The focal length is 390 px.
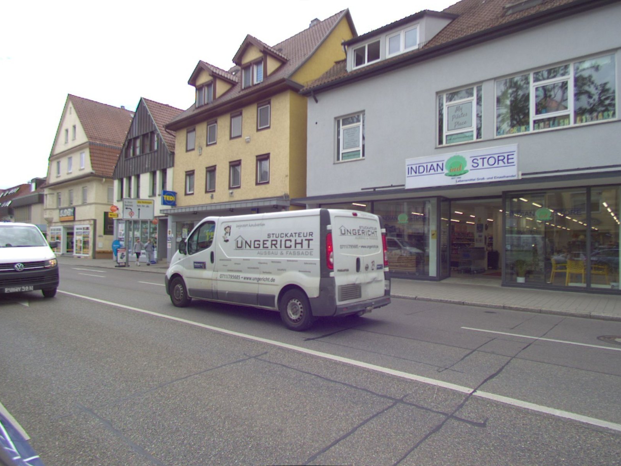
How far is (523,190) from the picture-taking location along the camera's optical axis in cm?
1197

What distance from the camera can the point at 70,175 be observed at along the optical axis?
3717cm

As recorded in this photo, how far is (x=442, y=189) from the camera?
1238 centimetres

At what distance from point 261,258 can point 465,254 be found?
39.4ft

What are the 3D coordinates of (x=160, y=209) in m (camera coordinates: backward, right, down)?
(-25.93, -10.09, -1.55)

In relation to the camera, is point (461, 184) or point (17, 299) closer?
point (17, 299)

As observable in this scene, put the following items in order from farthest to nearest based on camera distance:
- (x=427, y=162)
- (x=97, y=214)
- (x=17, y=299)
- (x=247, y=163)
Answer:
(x=97, y=214), (x=247, y=163), (x=427, y=162), (x=17, y=299)

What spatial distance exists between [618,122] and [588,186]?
1.73 m

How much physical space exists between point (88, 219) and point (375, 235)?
116 feet

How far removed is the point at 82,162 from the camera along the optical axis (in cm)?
3563

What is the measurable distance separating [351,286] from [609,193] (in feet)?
41.7

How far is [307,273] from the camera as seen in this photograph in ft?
19.7

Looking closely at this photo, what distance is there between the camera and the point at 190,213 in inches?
897

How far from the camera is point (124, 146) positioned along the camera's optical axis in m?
36.2

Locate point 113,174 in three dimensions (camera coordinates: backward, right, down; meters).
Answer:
(-30.68, -15.71, -4.50)

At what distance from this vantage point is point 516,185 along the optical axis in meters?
11.5

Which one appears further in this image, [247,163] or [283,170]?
[247,163]

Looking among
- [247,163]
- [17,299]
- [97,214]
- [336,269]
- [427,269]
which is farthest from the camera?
[97,214]

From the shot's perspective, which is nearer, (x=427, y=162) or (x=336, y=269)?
(x=336, y=269)

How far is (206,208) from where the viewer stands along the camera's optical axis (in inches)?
829

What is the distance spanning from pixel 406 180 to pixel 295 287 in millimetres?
9490

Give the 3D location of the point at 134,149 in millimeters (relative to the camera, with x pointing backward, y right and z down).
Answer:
(-28756, -13166, -6053)

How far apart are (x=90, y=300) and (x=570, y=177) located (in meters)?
12.5
